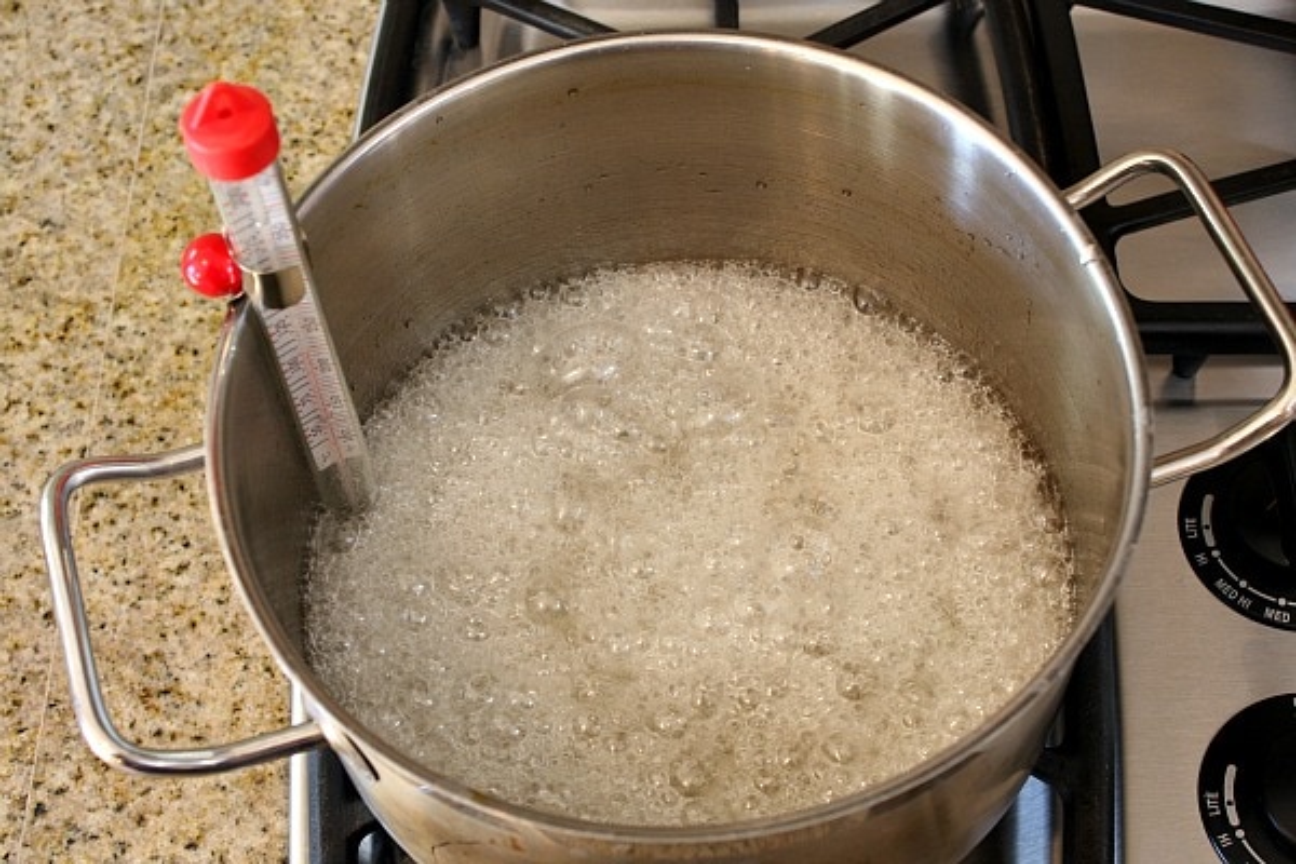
Measure the stove control knob at pixel (x=1247, y=532) to the candy thermometer at pixel (x=275, y=277), straight line. 313mm
Before I go further, how long is the stove control knob at pixel (x=1247, y=532)? 52mm
Give me the width of the red thermometer cap at pixel (x=230, y=132), please. 27mm
Could you tell me whether the pot handle at pixel (x=81, y=631) would fit into a gap 50mm wide? Answer yes or no. no
i wonder if the pot rim at pixel (x=869, y=795) is wider than 110mm
Answer yes or no. yes
What's the distance from my viewpoint to the candy thermometer at pixel (x=275, y=277)? 683mm
